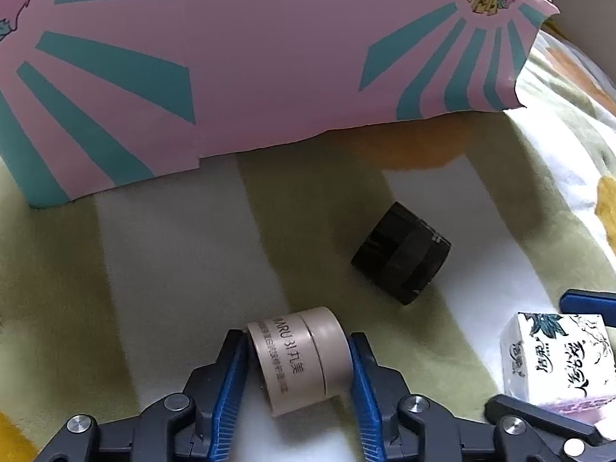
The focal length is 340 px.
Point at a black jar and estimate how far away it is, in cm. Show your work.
Position in the image: (401, 253)
Opposite edges: (378, 286), (426, 223)
Apparent size = √((426 − 378)² + (286 − 223)²) = 79 px
Physical size ≈ 3.3 cm
Distance from the camera = focal length × physical size ÷ apparent size = 340 × 3.3 ÷ 79 = 14.2 cm
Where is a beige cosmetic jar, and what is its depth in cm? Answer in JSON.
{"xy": [299, 359], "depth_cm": 10.2}
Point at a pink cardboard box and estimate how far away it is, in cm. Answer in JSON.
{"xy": [242, 54], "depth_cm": 10.4}
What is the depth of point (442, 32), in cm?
12.6
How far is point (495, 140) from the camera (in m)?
0.193
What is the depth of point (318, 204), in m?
0.153
